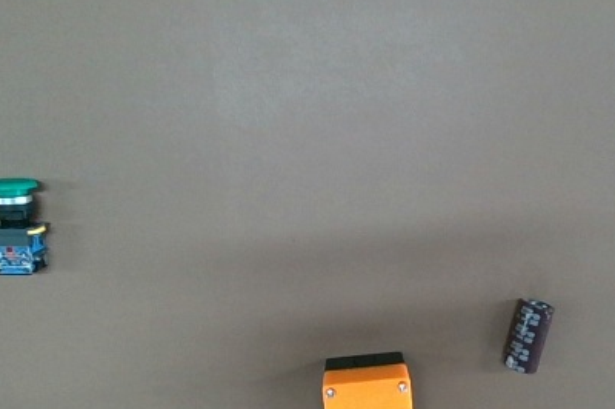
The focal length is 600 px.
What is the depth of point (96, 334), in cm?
53.0
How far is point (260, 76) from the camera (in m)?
0.495
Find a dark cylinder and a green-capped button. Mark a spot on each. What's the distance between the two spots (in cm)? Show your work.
Dark cylinder: at (528, 334), depth: about 52.2 cm
Green-capped button: at (16, 226), depth: about 48.5 cm
Difference across the image: about 43.9 cm
Depth difference = 52.2 - 48.5 = 3.7 cm
Distance = sqrt(difference across the image^2 + depth difference^2) = sqrt(43.9^2 + 3.7^2) = 44.1 cm
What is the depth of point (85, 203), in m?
0.508
